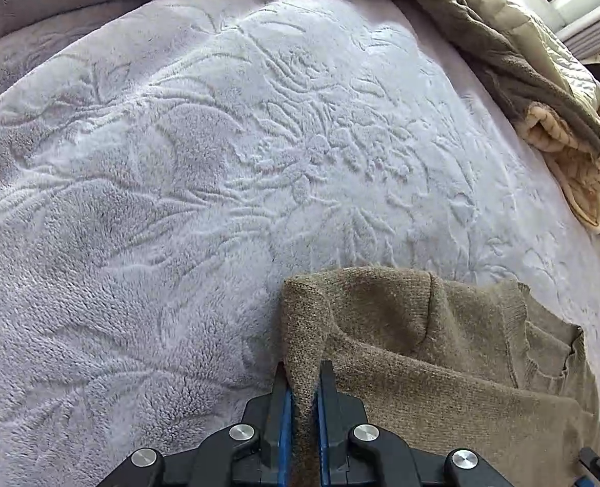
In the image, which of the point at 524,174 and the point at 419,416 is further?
the point at 524,174

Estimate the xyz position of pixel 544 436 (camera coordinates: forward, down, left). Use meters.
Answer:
(0.167, 0.151, -0.206)

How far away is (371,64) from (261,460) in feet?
0.881

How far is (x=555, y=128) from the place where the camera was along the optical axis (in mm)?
311

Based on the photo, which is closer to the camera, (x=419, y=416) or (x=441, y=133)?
(x=419, y=416)

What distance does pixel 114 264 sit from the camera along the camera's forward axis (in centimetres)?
10.1

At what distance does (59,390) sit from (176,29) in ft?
0.666

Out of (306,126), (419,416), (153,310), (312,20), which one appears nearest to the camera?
(153,310)

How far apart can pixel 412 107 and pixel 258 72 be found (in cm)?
12.7

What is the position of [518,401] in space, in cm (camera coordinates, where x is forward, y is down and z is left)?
(16.9, 10.9, -16.1)

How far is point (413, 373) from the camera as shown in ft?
0.452

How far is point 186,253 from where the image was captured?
0.380 feet

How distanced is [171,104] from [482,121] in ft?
1.043

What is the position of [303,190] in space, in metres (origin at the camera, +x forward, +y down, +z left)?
(0.150, -0.026, -0.002)

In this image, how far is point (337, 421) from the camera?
0.079 meters

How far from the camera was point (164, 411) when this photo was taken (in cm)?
9.3

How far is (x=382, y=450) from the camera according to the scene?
6.3cm

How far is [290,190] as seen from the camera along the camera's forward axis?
5.78 inches

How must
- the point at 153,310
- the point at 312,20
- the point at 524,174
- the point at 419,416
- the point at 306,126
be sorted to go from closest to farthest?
the point at 153,310 → the point at 419,416 → the point at 306,126 → the point at 312,20 → the point at 524,174

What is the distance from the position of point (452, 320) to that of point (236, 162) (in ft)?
0.475

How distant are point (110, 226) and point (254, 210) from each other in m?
0.060

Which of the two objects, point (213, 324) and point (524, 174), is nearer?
point (213, 324)

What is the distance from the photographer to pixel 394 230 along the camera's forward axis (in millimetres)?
167
